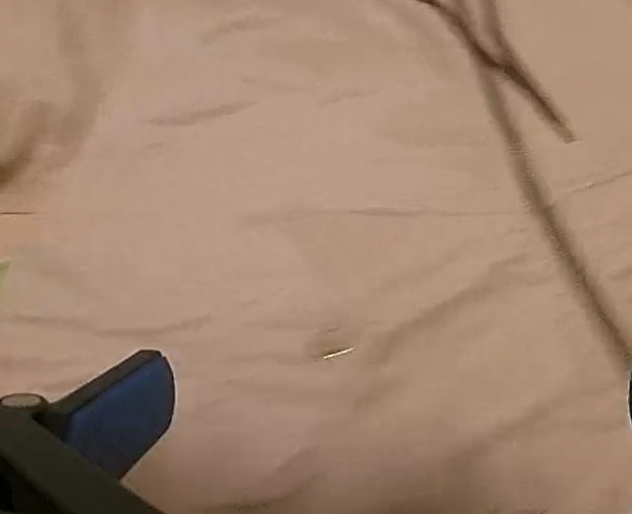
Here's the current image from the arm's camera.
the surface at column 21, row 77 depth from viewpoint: 43.2 centimeters.
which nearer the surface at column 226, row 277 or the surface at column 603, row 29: The surface at column 226, row 277.
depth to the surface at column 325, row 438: 28.8 centimeters.
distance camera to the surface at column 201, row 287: 34.9 centimeters.
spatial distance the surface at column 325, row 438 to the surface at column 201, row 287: 10.3 centimeters.
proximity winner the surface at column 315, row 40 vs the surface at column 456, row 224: The surface at column 456, row 224.
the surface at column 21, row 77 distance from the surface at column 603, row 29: 38.9 centimeters.
